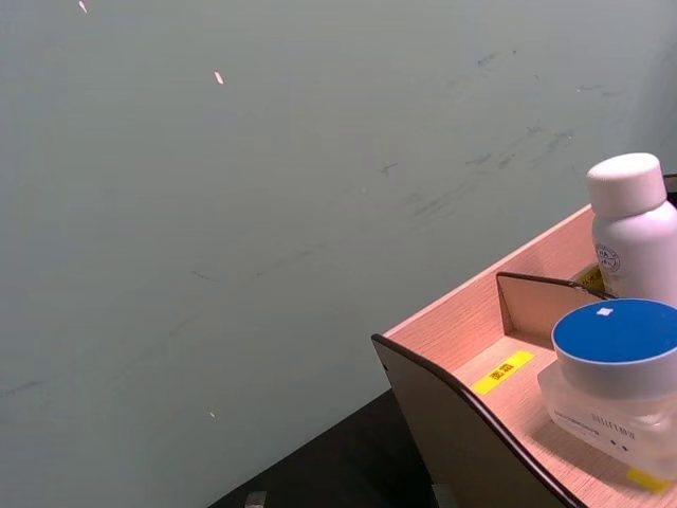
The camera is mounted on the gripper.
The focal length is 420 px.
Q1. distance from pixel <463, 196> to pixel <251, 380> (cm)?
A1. roughly 29.3 centimetres

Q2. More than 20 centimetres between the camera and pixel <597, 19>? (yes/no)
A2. yes

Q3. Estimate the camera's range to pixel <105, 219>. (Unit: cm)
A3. It's roughly 34.2 centimetres from the lens.

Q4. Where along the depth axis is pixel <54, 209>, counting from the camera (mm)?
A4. Roughly 328 millimetres.

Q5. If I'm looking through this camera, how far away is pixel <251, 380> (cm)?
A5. Approximately 41.1 centimetres.

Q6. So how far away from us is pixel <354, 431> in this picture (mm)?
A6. 410 millimetres, roughly.

